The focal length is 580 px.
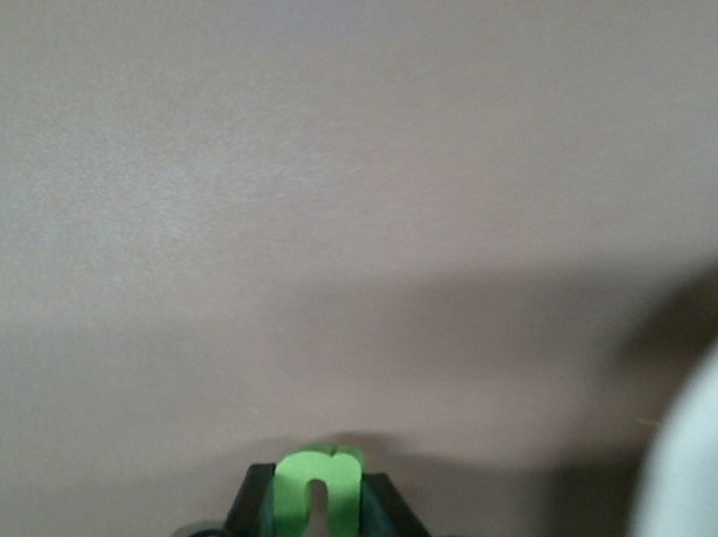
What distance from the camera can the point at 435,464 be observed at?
0.575ft

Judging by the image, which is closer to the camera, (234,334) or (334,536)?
(334,536)

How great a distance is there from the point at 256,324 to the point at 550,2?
127 millimetres

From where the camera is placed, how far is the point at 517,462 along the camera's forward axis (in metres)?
0.172

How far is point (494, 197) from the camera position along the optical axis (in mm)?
171

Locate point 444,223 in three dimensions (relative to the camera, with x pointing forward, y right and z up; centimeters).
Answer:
(17.3, 2.5, 1.3)

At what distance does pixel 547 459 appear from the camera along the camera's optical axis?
0.171 meters

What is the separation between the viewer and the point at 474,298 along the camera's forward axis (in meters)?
0.172

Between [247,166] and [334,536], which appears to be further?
[247,166]

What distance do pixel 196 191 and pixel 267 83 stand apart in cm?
3.9

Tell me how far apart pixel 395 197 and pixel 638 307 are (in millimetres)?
78

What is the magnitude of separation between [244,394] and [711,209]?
0.148m

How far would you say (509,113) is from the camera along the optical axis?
0.170 m

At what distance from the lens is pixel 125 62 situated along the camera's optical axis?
7.09 inches

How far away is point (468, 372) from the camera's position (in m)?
0.173

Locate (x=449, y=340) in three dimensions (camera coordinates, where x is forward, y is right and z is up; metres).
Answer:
(0.174, 0.027, -0.022)

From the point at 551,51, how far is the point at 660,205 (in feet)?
0.177

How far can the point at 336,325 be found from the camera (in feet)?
0.580

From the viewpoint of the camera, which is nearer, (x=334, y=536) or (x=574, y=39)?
(x=334, y=536)

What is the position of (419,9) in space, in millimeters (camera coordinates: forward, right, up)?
(171, 18, 75)

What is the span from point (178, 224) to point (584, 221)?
122 mm
